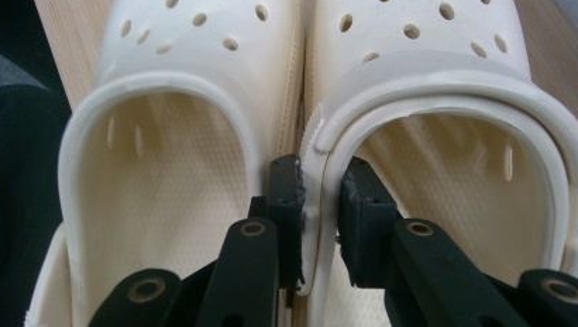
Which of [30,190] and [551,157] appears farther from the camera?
[30,190]

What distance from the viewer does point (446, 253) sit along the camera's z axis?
63 millimetres

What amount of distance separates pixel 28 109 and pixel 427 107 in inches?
12.36

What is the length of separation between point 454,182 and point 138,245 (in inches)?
6.46

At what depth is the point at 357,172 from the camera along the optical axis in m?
0.086

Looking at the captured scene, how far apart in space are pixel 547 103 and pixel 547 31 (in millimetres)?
161

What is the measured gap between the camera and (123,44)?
0.111 m

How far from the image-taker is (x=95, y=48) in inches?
8.34

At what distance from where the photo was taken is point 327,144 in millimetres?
83

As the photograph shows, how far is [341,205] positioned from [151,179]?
118mm

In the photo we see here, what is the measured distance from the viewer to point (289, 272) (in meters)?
0.080

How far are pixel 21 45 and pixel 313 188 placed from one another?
47.3cm

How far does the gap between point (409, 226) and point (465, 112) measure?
33mm

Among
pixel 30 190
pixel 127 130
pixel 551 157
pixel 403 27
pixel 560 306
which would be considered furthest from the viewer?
pixel 30 190

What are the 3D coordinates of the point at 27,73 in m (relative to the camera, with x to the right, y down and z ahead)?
(-0.355, -0.122, 0.414)

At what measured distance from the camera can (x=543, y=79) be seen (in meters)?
0.181

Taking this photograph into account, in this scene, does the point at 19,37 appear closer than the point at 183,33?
No

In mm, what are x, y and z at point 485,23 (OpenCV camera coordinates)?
(70, -50, 108)

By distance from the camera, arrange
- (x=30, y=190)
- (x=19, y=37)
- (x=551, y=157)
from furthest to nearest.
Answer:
1. (x=19, y=37)
2. (x=30, y=190)
3. (x=551, y=157)

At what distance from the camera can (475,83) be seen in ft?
0.240

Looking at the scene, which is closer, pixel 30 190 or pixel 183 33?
pixel 183 33

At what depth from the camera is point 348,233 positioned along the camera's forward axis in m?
0.083

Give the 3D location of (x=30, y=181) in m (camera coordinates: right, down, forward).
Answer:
(-0.200, 0.014, 0.236)
